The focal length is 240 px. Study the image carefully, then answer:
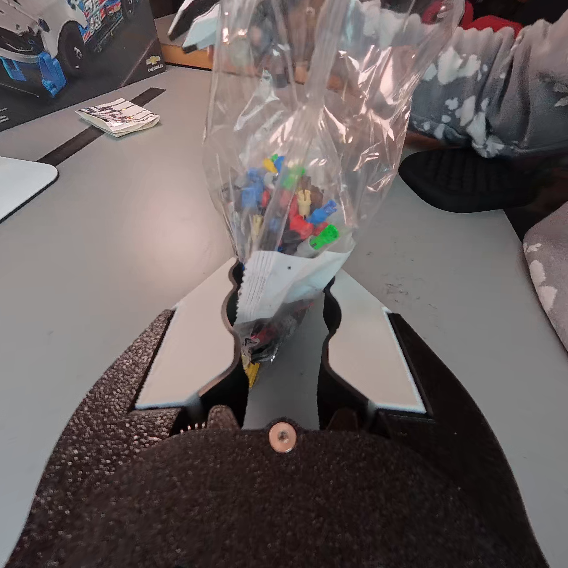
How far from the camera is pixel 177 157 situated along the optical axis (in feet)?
1.11

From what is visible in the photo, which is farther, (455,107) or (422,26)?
(455,107)

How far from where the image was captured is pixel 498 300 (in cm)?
22.9

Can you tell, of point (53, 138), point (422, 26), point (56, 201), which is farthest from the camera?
point (53, 138)

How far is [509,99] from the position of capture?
0.954 ft

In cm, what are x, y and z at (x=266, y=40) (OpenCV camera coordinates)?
(-0.5, -7.1, 7.0)

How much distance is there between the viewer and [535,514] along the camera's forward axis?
140 mm

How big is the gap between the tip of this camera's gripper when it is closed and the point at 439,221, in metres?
0.24

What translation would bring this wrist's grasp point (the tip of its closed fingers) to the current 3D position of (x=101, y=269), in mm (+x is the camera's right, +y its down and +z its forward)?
(-168, 1, 67)

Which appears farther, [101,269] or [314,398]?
[101,269]

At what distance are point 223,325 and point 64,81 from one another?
56.8cm

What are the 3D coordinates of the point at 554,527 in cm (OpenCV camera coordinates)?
(15.5, 14.0, 13.7)

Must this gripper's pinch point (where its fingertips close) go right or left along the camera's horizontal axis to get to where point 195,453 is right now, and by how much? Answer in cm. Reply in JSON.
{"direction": "left", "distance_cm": 1.8}

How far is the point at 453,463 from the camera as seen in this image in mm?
51

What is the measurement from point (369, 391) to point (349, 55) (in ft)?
0.31

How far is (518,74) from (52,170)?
0.57 metres

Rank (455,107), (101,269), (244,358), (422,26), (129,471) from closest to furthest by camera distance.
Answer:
(129,471)
(422,26)
(244,358)
(101,269)
(455,107)

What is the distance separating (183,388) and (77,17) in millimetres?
615

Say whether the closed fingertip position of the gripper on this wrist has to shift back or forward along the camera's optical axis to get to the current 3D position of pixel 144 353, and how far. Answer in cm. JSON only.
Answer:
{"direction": "back", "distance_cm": 7.7}

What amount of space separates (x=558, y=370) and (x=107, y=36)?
0.76 m

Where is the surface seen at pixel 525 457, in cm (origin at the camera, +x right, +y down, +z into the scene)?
(15.8, 11.3, 15.6)

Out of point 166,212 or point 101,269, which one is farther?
point 166,212

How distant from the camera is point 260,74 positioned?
73 mm

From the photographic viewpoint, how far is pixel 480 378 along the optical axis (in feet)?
0.60

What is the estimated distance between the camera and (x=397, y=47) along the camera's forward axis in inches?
2.68

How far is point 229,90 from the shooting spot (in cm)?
7.8

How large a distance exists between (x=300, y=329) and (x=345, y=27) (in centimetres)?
17.1
